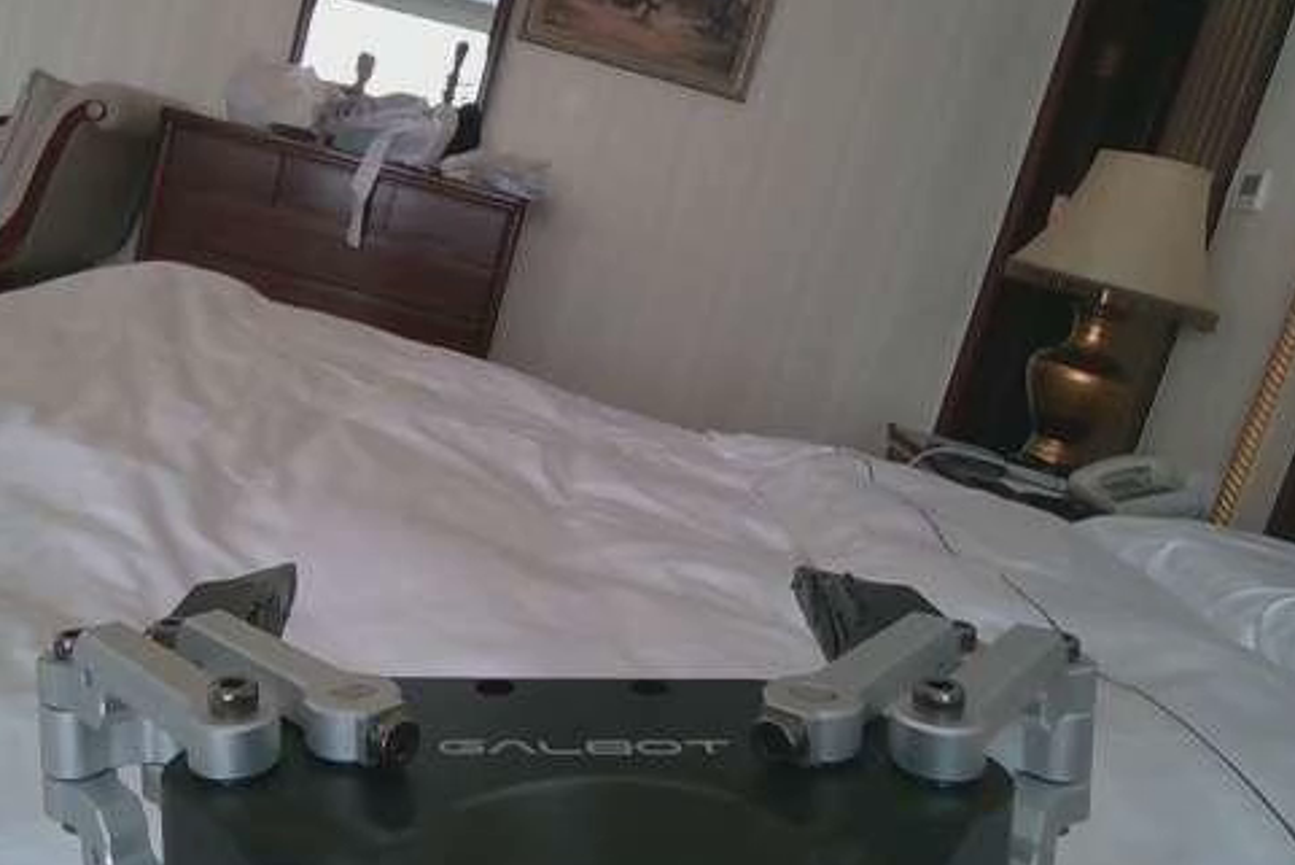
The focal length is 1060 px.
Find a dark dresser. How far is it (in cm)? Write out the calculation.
Pixel: (335, 241)
Edge pixels: (154, 179), (507, 279)
Size in the image = sqrt((507 - 154)^2 + (279 - 179)^2) = 367 px
True size: about 114.7 cm
Distance from the camera = focal length * true size / size in the image = 1060 * 114.7 / 367 = 331.3 cm
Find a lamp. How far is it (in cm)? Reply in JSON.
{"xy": [1110, 295], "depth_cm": 228.1}
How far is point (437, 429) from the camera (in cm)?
128.6
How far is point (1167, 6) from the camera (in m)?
3.281
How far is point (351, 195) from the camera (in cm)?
324.9
